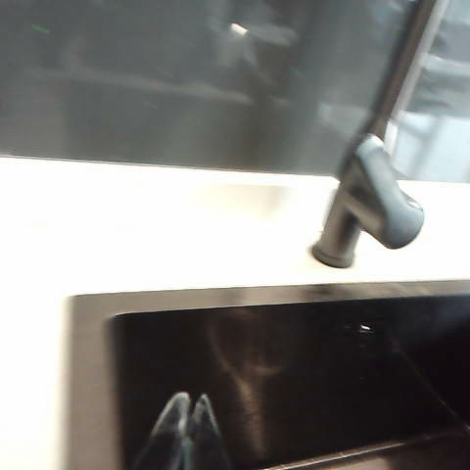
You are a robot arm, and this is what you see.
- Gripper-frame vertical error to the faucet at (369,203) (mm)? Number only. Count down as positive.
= +69
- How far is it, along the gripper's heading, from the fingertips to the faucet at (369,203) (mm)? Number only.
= 258
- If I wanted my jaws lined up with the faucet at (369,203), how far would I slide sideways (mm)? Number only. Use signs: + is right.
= +113
